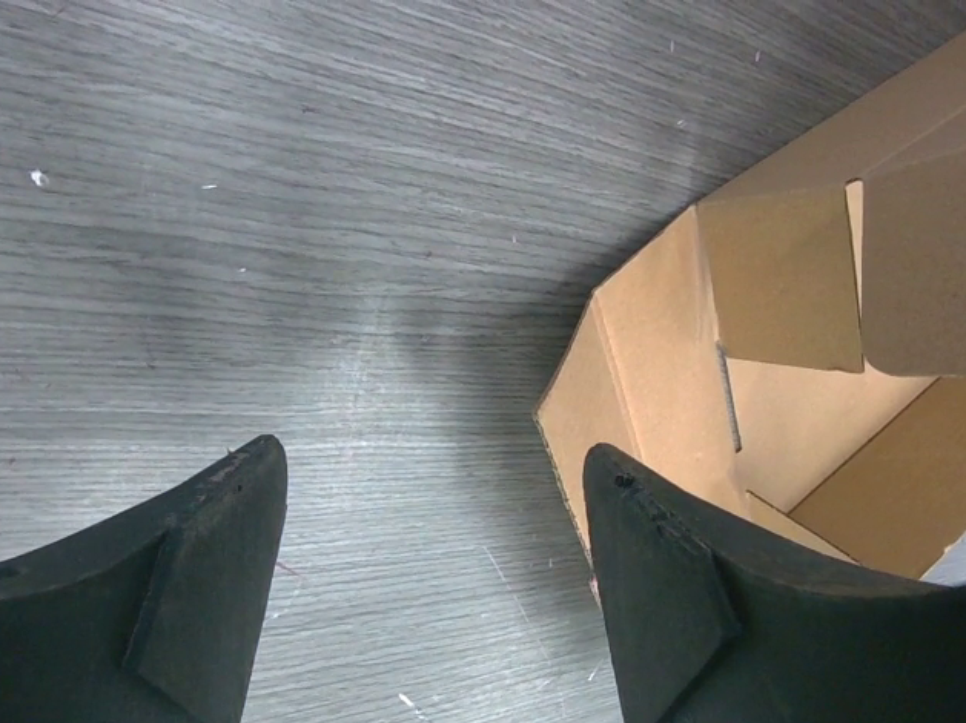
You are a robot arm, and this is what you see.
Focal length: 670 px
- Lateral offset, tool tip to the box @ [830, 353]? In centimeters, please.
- Something like 12.8 cm to the right.
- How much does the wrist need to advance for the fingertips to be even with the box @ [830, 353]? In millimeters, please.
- Still 60 mm.
